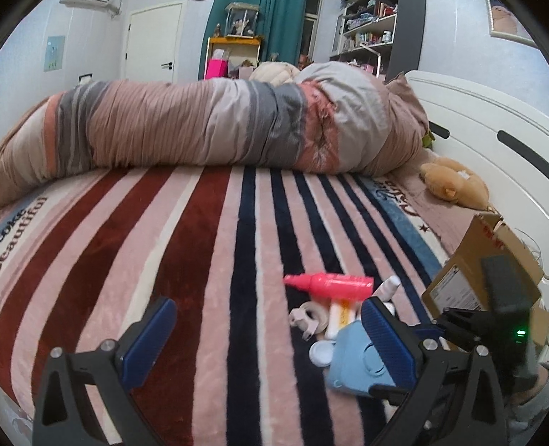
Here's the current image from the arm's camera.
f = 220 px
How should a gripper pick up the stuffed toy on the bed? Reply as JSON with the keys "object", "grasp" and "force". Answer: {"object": "stuffed toy", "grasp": "close the fingers around the middle of its body", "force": "gentle, since it is soft and squashes easily"}
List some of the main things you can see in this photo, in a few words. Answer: Striped bedspread, rolled-up bedding, stuffed toy, cardboard box, small items, gripper fingers
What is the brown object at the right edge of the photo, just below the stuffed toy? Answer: It is an open cardboard box.
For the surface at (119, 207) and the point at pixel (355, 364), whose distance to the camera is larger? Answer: the surface at (119, 207)
